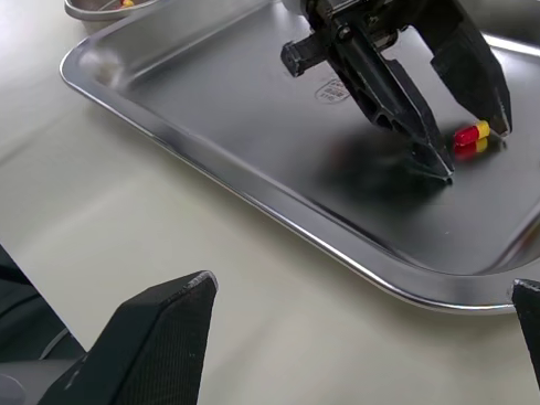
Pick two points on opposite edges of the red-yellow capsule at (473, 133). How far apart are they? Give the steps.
Real size ~ 1.8 cm
Endpoints: (455, 141), (490, 126)
Size in pixels = sqrt((490 - 455)**2 + (141 - 126)**2) = 38 px
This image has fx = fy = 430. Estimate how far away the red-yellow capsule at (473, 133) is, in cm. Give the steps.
Depth = focal length * real size / size in pixels = 430 * 1.8 / 38 = 20.4 cm
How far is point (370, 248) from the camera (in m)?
0.14
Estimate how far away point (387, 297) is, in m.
0.16
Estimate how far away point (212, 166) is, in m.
0.18
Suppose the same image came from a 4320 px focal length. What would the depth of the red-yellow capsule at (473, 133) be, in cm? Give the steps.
Depth = focal length * real size / size in pixels = 4320 * 1.8 / 38 = 204.6 cm
